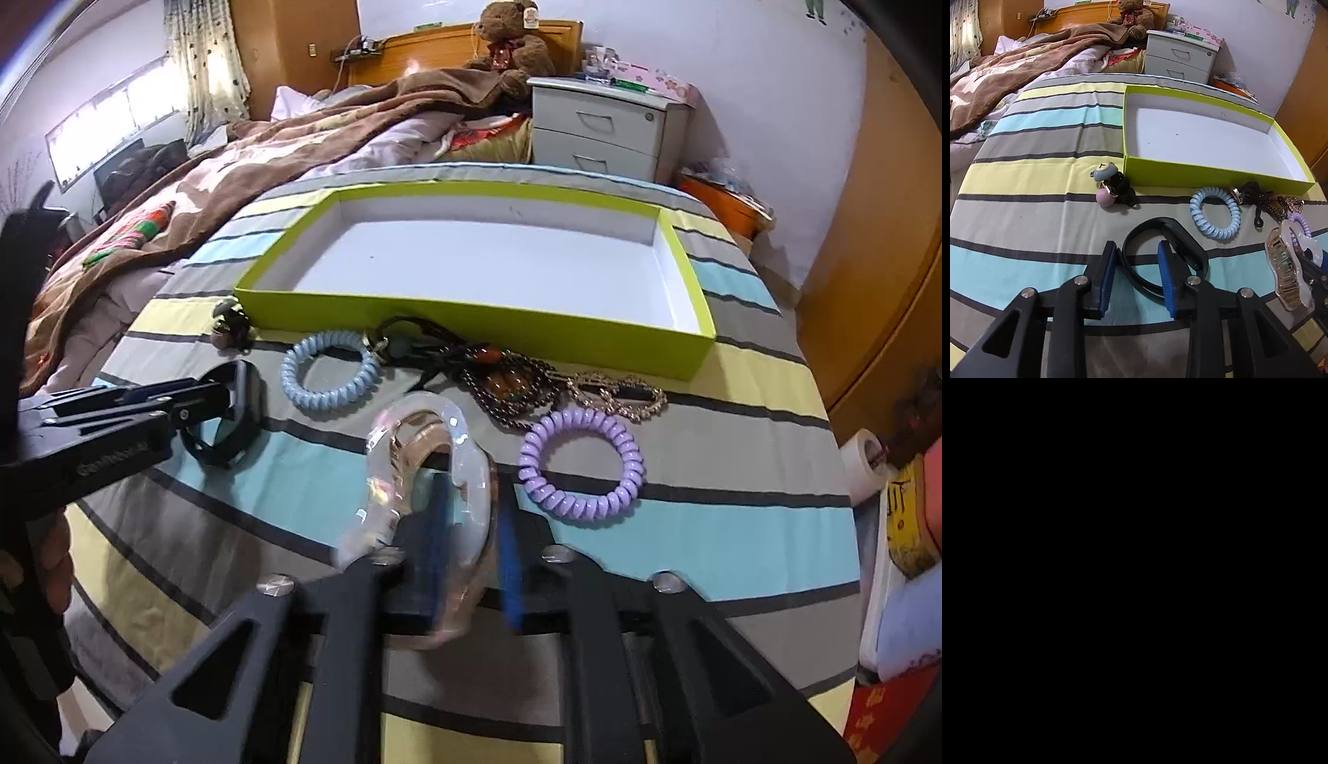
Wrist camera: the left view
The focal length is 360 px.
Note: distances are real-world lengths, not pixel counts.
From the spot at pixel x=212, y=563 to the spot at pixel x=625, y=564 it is 18 centimetres.
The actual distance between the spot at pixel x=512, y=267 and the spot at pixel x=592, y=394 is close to 11 centimetres.
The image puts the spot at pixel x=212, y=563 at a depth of 12 centimetres.
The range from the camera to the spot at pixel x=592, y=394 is 17 centimetres.
